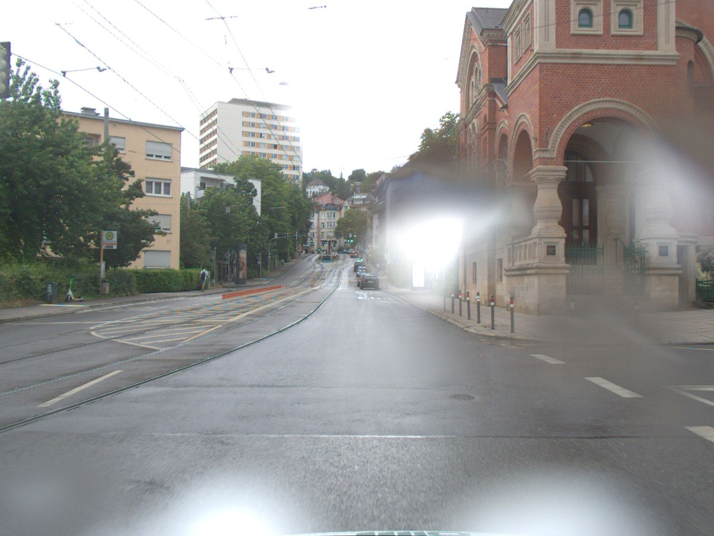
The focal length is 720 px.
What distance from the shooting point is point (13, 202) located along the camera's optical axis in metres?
34.6

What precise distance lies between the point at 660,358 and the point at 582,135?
1674cm

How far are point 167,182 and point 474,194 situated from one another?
31.5 m

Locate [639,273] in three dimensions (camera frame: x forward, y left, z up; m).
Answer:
(23.54, -9.32, -0.18)

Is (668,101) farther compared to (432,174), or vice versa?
(432,174)

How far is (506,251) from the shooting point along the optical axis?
95.1 feet

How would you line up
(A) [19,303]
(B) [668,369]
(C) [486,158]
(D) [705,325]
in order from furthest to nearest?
(C) [486,158] → (A) [19,303] → (D) [705,325] → (B) [668,369]

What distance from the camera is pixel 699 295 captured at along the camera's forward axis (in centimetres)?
2369

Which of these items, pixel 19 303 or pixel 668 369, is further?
pixel 19 303

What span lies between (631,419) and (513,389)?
1940mm

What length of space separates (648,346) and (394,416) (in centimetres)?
722

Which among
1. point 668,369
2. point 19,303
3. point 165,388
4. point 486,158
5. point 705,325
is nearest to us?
point 165,388

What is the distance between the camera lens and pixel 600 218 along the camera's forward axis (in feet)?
88.3

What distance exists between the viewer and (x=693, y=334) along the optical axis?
14.8m

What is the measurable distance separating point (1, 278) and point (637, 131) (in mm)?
23724

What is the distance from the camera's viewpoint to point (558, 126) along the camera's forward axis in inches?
898

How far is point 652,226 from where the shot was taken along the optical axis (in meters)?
22.9

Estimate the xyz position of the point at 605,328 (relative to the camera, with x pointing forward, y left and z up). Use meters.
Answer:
(17.04, -5.92, -1.38)

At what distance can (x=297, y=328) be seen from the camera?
58.9 ft

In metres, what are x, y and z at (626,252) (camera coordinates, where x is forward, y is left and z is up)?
(23.18, -8.74, 0.47)

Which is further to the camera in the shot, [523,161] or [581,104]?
[523,161]

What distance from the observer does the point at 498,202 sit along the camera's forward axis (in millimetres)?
30843

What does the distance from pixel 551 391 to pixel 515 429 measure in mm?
2171
